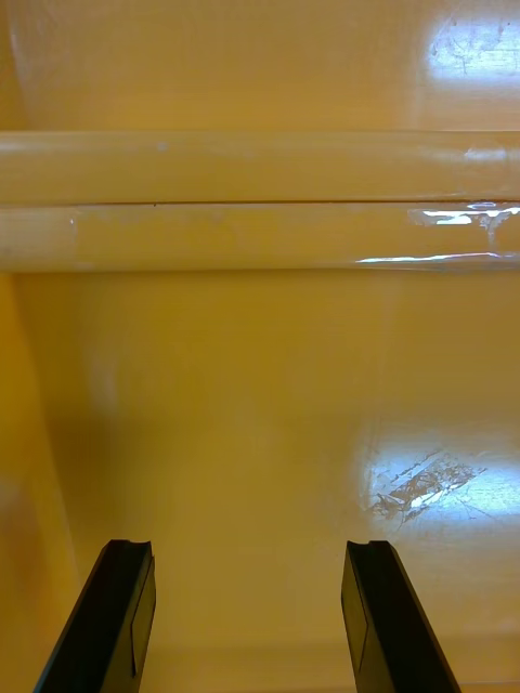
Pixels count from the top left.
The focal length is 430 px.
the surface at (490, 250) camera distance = 10.3 centimetres
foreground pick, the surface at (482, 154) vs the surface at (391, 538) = The surface at (482, 154)
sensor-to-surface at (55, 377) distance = 18.0 centimetres
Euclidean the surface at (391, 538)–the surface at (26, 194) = 22.0 centimetres
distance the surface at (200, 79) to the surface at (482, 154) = 9.7 centimetres
